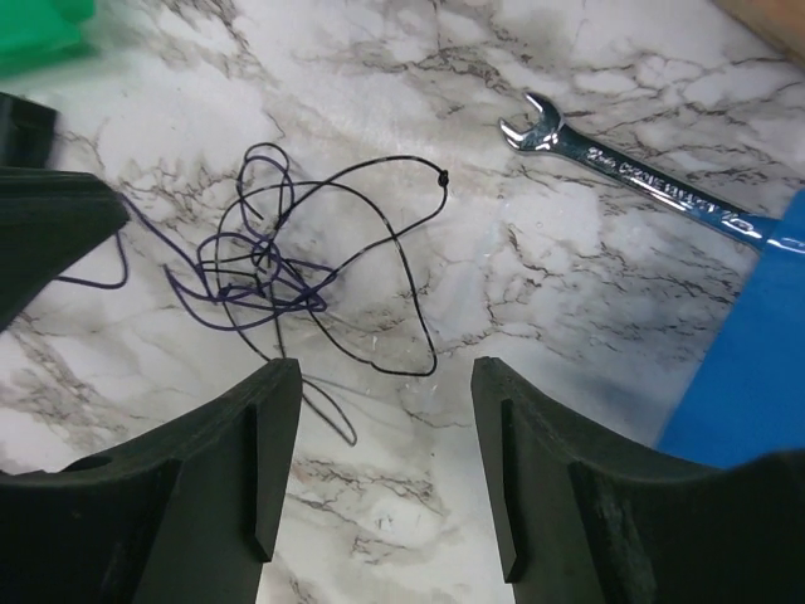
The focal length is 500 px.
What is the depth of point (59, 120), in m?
0.266
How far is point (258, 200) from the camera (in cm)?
24.5
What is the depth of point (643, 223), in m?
0.208
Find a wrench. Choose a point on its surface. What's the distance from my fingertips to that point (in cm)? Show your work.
Where the fingertips would meet: at (385, 370), depth ≈ 14.9 cm
Wrench: at (551, 137), depth ≈ 21.0 cm
Forward = object depth - fingertip depth = 21.0 - 14.9 = 6.1 cm
Right of the fingertips ≈ 6.8 cm
Down from the fingertips ≈ -9.1 cm
Distance = √(forward² + right² + down²) = √(6.1² + 6.8² + (-9.1)²) = 12.9 cm
